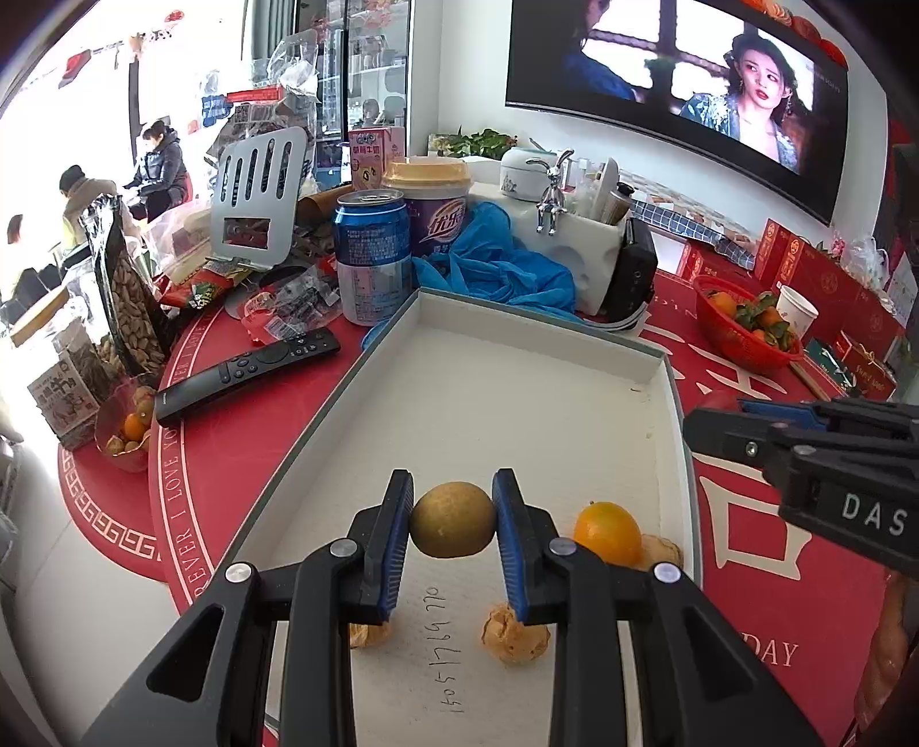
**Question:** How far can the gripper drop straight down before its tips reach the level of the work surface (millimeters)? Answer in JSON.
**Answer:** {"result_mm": 58}

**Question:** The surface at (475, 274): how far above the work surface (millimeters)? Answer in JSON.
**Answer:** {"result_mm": 36}

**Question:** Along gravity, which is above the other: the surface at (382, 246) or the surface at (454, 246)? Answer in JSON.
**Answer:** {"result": "surface at (382, 246)"}

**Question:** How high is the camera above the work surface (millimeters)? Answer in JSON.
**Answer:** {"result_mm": 175}

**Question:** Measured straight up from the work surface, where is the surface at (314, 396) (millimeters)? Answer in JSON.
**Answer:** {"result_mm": 0}

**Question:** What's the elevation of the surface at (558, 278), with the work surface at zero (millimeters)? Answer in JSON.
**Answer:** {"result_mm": 43}

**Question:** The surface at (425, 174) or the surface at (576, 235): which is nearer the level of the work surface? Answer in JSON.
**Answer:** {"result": "surface at (576, 235)"}

